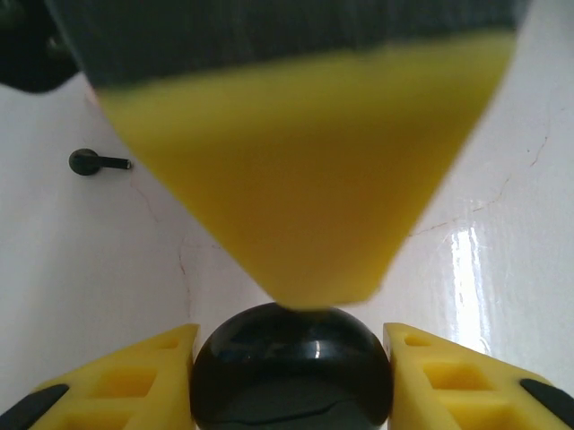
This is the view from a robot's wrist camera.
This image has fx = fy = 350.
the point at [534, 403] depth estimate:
0.056 meters
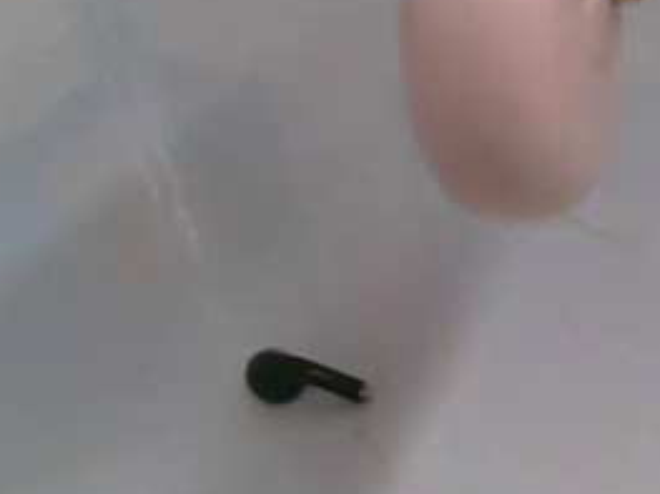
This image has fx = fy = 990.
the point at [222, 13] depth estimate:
0.551 meters
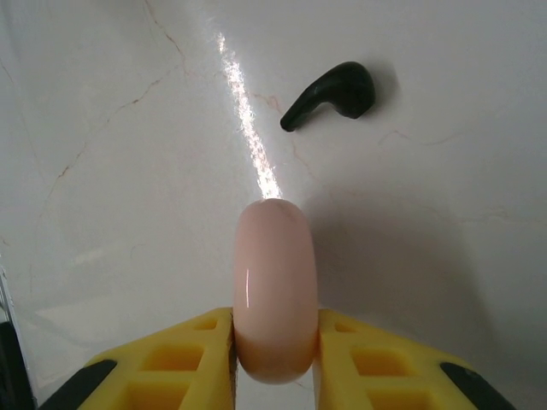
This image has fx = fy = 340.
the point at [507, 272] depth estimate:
0.091 meters
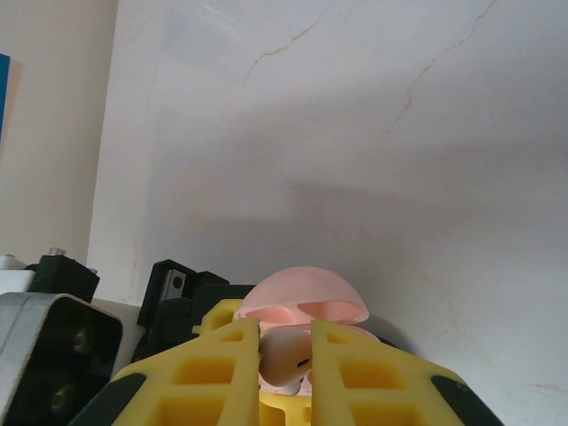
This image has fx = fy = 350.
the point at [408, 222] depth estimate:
0.193 meters
